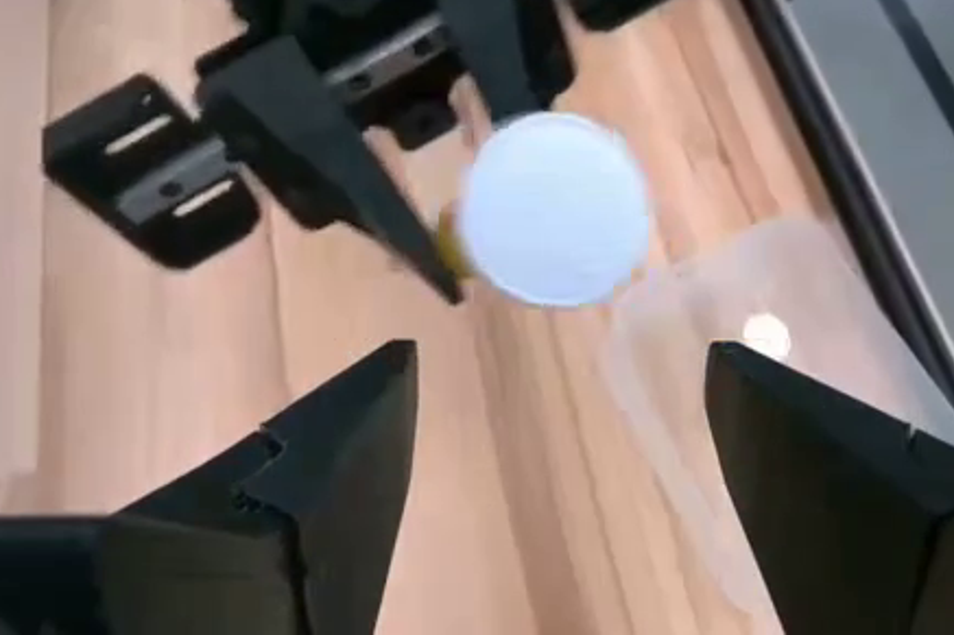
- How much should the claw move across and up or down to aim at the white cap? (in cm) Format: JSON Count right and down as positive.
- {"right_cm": -0.5, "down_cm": -3.1}
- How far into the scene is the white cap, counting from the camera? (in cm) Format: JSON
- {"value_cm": 8.5}
